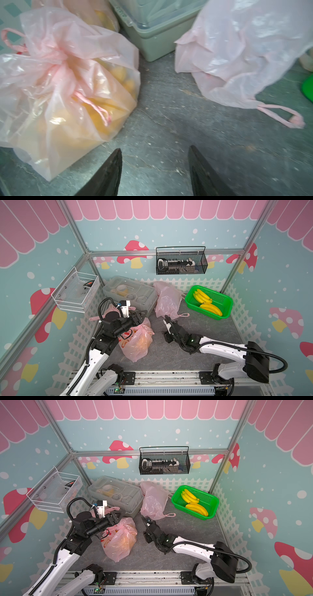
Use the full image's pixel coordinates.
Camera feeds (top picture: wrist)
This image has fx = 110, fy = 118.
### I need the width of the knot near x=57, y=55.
0.016 m

